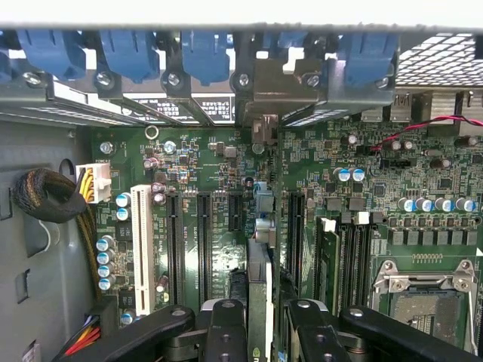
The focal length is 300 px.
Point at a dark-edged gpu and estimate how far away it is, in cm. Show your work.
Pixel: (258, 295)
Edge pixels: (248, 300), (271, 300)
Size in pixels = 271 - 248 = 23 px
Physical size ≈ 1.0 cm
Distance = focal length * physical size / size in pixels = 300 * 1.0 / 23 = 13.0 cm
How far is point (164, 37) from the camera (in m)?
0.08
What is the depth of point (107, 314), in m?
0.19
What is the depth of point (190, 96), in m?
0.09
